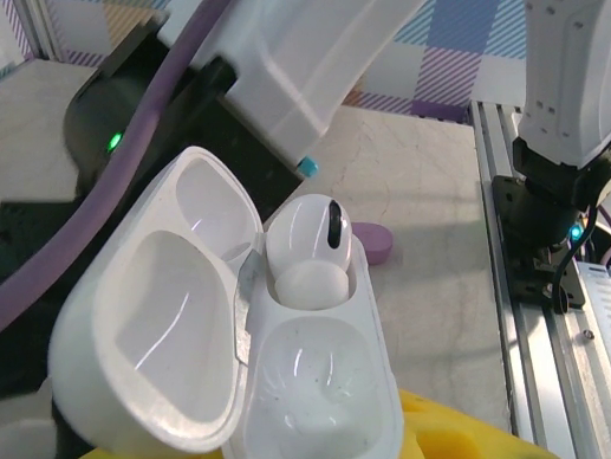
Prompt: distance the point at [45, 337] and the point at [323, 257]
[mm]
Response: 133

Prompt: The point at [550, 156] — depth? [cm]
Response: 41.1

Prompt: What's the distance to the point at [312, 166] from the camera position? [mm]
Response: 556

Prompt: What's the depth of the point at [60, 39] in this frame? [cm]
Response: 81.9

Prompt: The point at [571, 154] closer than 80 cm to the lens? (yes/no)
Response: Yes

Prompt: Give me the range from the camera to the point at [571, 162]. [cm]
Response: 39.9

